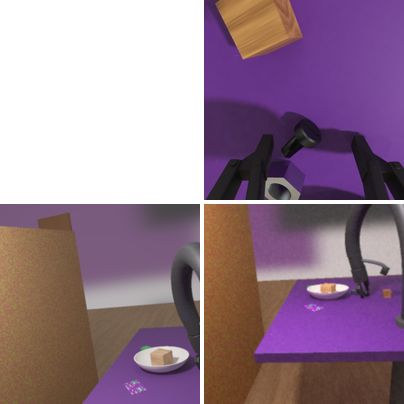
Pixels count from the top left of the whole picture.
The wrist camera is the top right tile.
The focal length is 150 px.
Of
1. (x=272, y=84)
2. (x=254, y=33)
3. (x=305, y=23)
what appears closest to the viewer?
(x=254, y=33)

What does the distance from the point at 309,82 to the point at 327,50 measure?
27mm

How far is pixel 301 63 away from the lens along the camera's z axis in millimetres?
113

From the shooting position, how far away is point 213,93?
0.146 m

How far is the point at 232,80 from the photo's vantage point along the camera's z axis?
0.135 meters

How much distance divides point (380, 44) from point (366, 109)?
0.047 m

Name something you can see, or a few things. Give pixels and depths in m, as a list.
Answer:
- bolt (304, 136): 0.111 m
- block (259, 25): 0.079 m
- nut (285, 178): 0.137 m

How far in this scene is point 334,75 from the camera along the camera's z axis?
4.37 inches

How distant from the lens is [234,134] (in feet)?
0.524

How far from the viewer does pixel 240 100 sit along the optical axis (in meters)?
0.141

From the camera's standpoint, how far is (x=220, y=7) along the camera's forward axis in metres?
0.081

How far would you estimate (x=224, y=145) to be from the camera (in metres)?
0.170

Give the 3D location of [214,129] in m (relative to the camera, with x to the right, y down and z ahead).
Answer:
(-0.098, 0.033, 0.165)

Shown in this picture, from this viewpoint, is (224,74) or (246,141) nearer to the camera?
(224,74)

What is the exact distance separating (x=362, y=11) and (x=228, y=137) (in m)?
0.167

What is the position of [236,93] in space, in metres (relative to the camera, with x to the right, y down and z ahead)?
(-0.062, -0.006, 0.139)

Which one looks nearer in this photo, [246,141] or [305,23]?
[305,23]

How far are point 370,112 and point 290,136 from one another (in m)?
0.074
